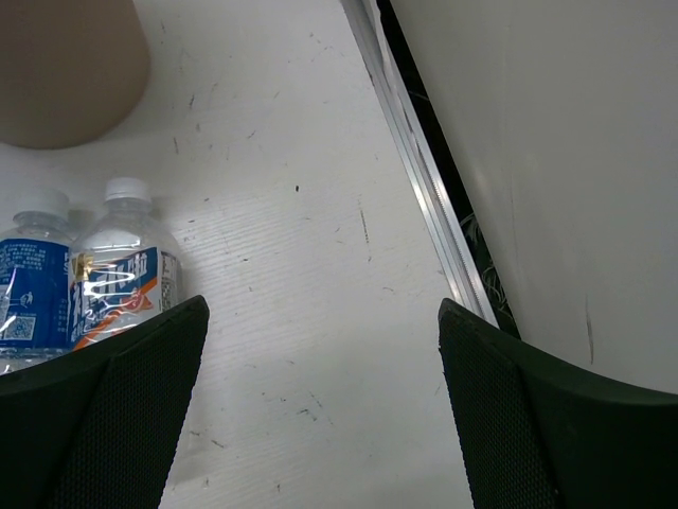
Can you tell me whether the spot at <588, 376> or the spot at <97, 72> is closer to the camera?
The spot at <588, 376>.
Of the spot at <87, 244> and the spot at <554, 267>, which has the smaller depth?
The spot at <87, 244>.
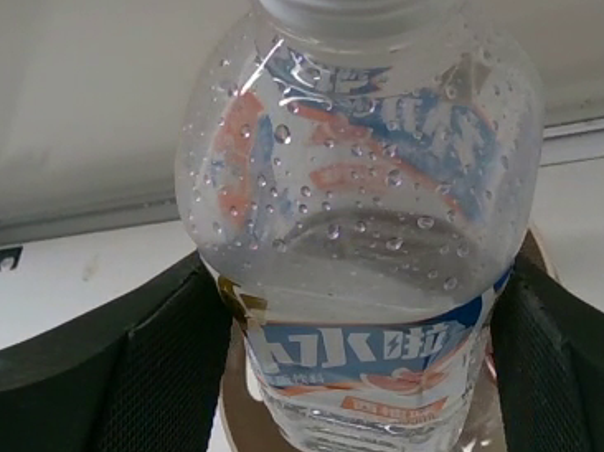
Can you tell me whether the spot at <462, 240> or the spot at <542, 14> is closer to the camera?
The spot at <462, 240>.
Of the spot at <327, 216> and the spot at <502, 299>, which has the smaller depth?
The spot at <327, 216>.
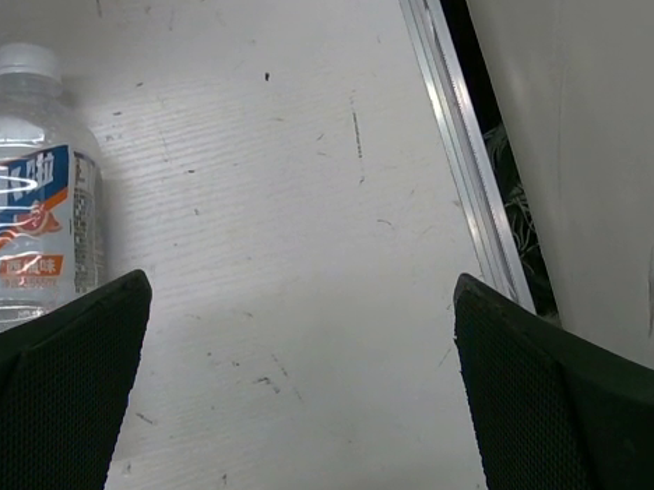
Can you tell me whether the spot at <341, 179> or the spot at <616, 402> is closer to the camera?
The spot at <616, 402>.
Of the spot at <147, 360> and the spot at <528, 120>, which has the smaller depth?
The spot at <147, 360>.
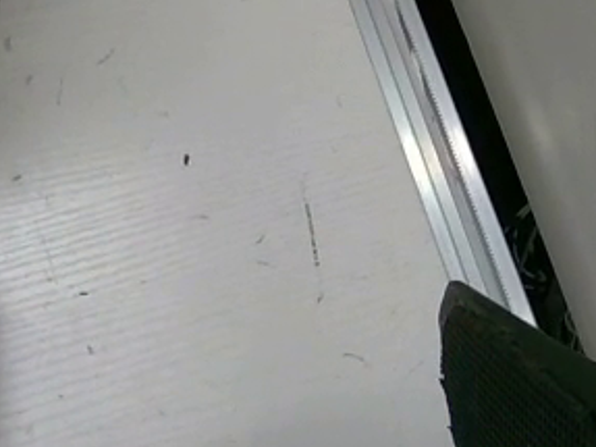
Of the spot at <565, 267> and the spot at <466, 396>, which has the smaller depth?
The spot at <466, 396>.
